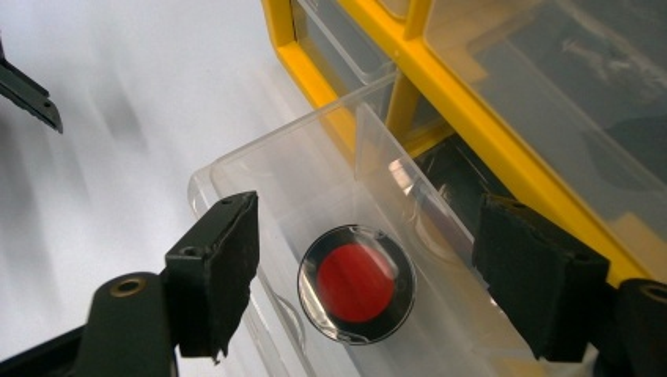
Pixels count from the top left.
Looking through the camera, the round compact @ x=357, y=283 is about 179 millimeters away.
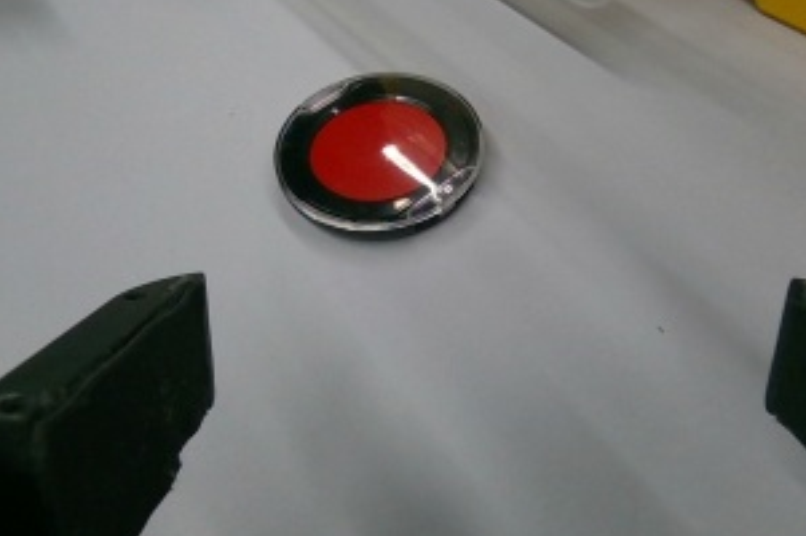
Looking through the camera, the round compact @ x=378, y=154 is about 171 millimeters away.
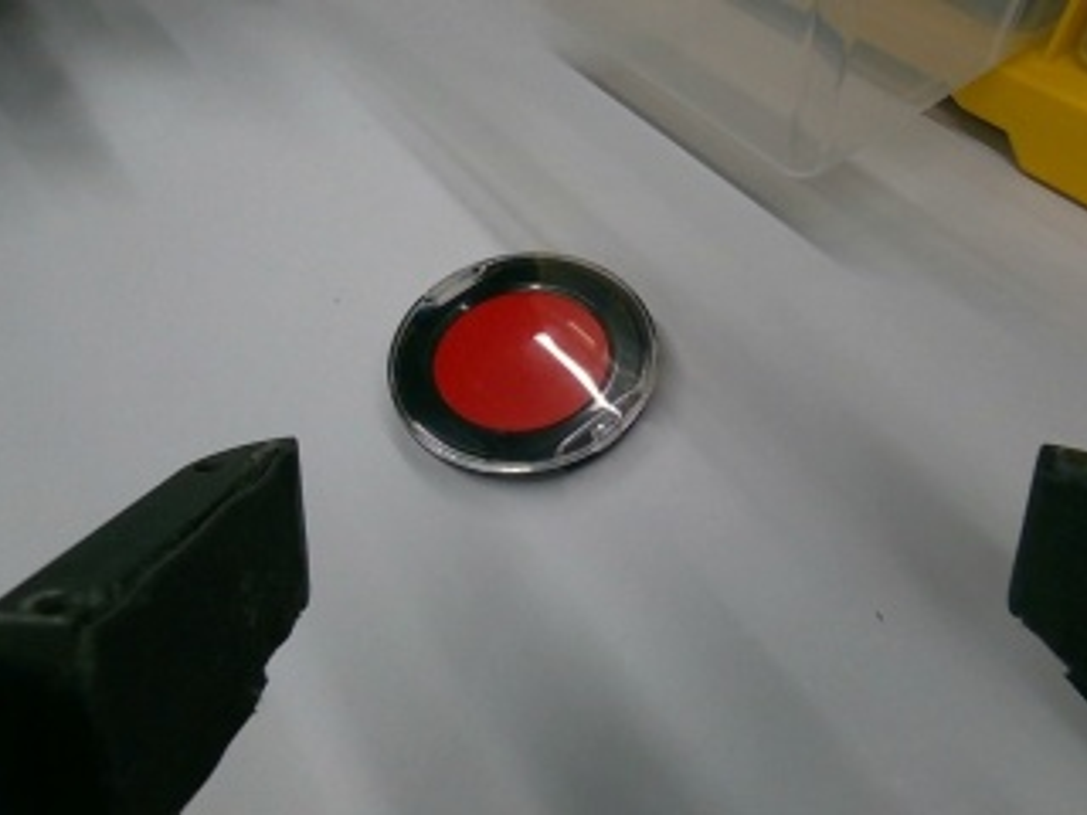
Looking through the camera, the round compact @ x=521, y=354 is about 171 millimeters away.
